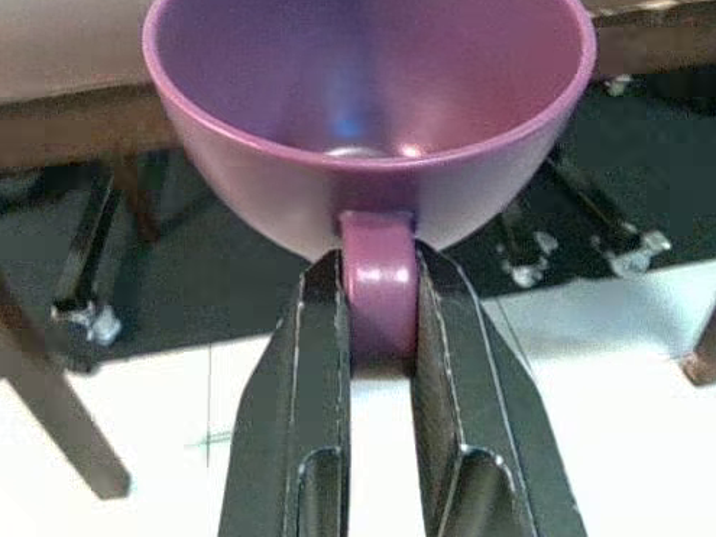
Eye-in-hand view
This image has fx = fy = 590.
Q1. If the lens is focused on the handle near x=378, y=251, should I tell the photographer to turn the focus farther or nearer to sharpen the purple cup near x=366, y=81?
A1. Farther.

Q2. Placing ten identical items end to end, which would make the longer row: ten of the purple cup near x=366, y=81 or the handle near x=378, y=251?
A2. The purple cup.

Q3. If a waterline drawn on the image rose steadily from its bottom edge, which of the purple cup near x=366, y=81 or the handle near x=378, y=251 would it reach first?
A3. The handle.

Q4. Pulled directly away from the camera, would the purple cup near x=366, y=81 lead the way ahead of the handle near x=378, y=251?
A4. Yes.

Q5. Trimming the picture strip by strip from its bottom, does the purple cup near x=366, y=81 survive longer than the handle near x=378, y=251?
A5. Yes.

